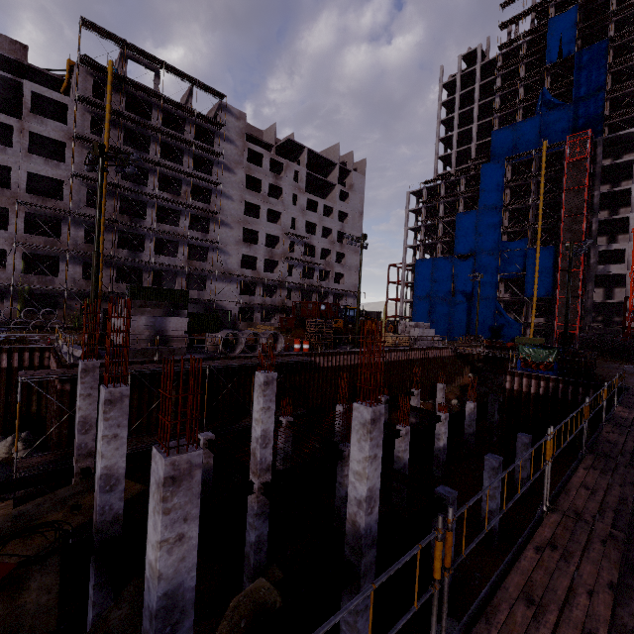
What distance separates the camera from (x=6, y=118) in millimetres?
30375

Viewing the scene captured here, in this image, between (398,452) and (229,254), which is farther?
(229,254)

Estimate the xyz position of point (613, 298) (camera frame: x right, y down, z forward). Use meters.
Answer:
(44.87, -2.77, 47.94)

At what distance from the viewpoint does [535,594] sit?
12.2ft

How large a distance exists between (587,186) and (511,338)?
24288 millimetres

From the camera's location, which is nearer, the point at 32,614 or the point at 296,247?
the point at 32,614

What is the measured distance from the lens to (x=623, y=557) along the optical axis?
1007 cm

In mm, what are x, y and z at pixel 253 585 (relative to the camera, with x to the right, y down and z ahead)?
(-1893, 7967, 9391)

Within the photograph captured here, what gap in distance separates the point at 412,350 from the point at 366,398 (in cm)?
3002

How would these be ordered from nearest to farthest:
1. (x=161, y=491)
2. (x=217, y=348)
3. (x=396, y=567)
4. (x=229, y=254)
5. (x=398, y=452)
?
1. (x=396, y=567)
2. (x=161, y=491)
3. (x=398, y=452)
4. (x=217, y=348)
5. (x=229, y=254)

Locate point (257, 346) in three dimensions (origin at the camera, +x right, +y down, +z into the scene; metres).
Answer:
(-4.54, 2.21, 24.00)

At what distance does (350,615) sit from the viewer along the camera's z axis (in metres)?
8.37

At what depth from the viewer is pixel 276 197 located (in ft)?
178

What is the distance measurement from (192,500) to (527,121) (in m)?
73.9

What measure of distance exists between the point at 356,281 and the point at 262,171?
27.8m

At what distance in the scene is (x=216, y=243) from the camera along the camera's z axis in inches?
1770

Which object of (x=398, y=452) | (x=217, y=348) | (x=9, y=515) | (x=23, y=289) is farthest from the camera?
(x=23, y=289)

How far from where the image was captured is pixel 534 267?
50594mm

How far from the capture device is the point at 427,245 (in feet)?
223

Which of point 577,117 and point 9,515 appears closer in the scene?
point 9,515

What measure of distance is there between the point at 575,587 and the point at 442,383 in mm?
30529

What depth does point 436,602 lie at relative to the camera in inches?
111

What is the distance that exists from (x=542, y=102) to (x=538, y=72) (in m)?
6.38
